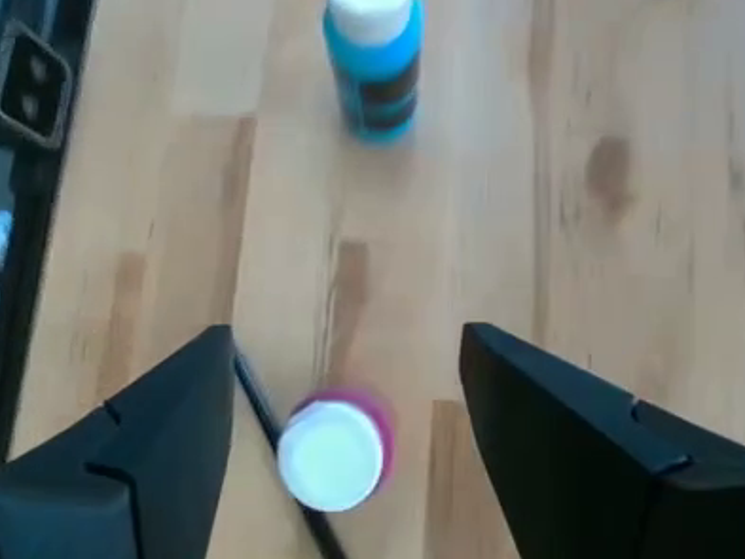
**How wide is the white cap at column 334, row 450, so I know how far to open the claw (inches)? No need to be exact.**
1 in

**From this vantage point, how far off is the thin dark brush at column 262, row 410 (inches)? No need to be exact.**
10 in

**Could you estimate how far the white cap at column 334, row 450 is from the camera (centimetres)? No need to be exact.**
16 cm

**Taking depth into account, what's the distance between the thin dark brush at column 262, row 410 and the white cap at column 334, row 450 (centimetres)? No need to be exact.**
10 cm

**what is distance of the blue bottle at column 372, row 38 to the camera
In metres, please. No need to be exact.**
0.20 m

